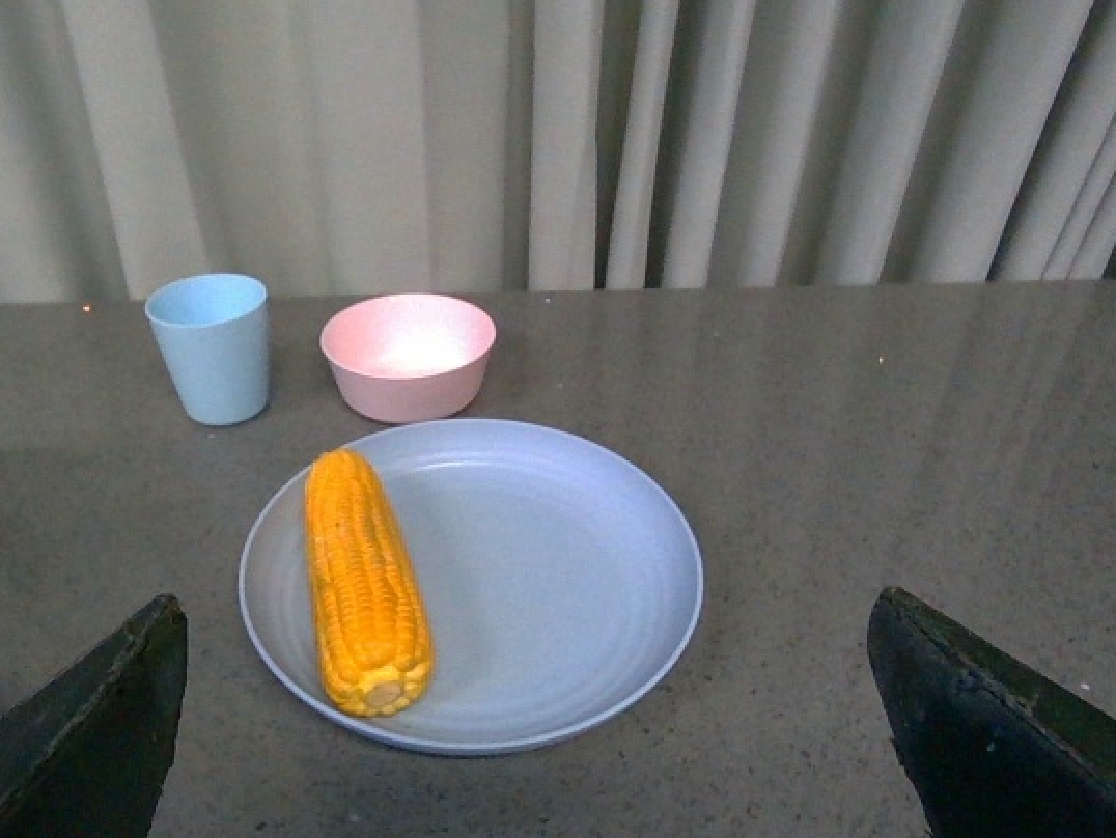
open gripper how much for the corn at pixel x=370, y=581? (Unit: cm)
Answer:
5 centimeters
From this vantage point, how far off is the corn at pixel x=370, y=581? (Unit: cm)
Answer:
36 centimeters
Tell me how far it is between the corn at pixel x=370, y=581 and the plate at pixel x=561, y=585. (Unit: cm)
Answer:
10 centimeters
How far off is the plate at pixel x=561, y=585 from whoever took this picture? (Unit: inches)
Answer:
16 inches
